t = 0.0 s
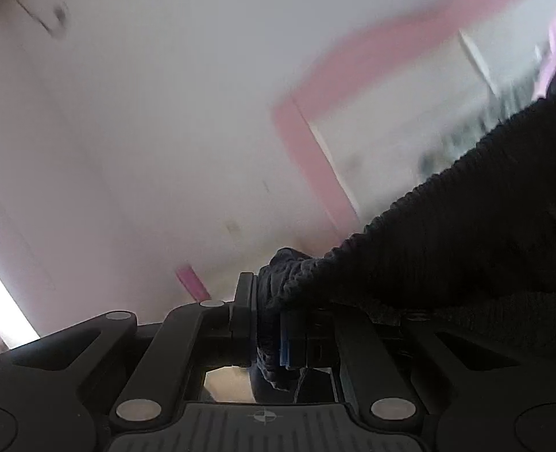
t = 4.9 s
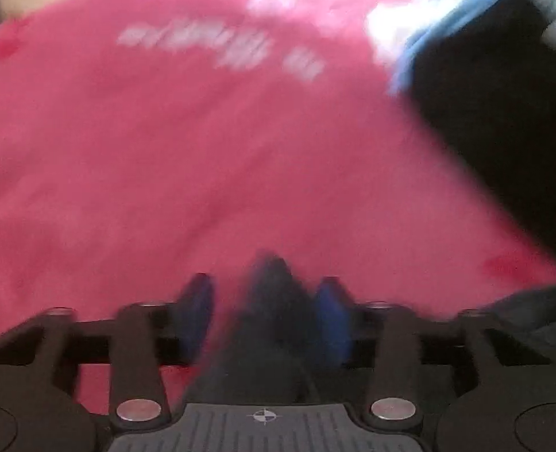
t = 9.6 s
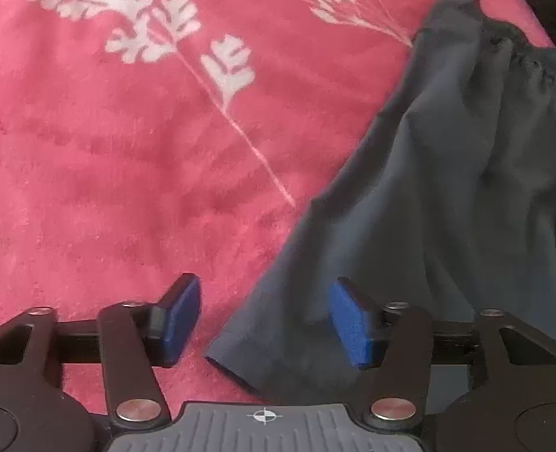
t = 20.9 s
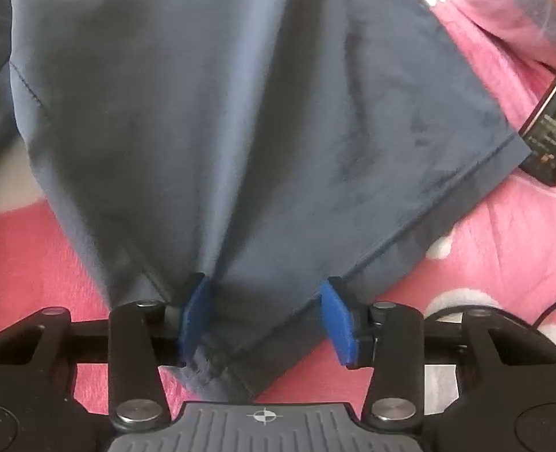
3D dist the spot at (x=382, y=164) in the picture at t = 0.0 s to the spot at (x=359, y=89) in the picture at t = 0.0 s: 26 cm
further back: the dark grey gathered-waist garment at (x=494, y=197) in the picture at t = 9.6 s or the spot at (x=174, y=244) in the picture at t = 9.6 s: The dark grey gathered-waist garment at (x=494, y=197) in the picture at t = 9.6 s
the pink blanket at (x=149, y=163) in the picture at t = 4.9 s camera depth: 24 cm
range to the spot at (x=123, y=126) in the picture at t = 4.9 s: 25 cm
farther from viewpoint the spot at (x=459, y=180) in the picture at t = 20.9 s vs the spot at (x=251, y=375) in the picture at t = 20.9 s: The spot at (x=459, y=180) in the picture at t = 20.9 s
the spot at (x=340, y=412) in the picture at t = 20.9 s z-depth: 6 cm
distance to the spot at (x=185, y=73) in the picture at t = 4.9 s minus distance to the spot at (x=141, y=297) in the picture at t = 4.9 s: 12 cm
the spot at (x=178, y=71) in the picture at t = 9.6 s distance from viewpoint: 25 cm
